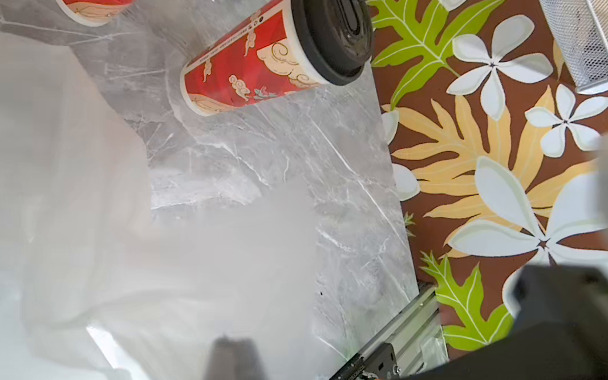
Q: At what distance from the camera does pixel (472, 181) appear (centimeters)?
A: 73.6
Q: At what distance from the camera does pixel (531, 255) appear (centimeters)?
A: 70.6
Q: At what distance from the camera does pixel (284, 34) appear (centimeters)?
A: 28.1
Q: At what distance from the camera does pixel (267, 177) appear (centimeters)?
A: 47.4
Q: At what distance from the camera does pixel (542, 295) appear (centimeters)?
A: 16.7
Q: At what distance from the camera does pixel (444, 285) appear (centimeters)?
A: 79.6
